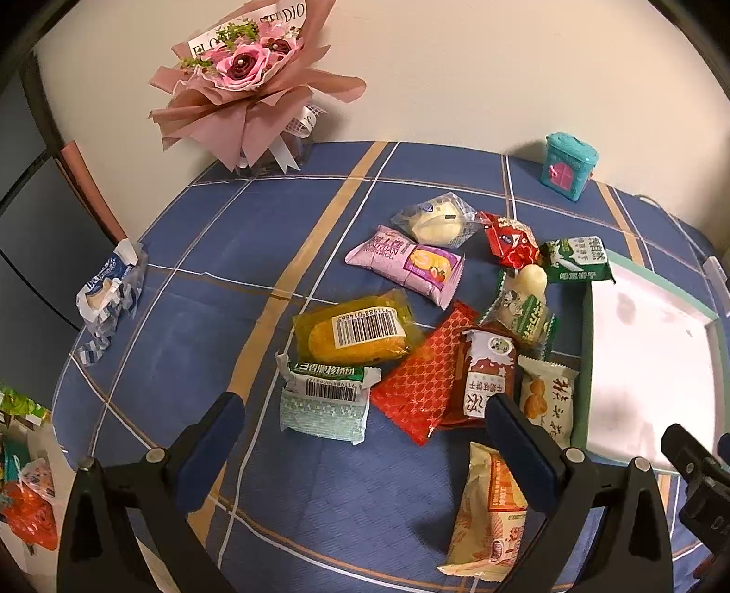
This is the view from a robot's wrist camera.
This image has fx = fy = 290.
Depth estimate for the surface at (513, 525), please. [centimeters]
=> 11.7 centimeters
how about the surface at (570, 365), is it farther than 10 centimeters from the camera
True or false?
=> true
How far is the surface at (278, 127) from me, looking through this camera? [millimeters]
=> 325 millimeters
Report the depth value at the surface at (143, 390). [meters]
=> 0.238 meters
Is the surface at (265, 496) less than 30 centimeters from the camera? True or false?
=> true
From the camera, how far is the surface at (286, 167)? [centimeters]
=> 43.4 centimeters
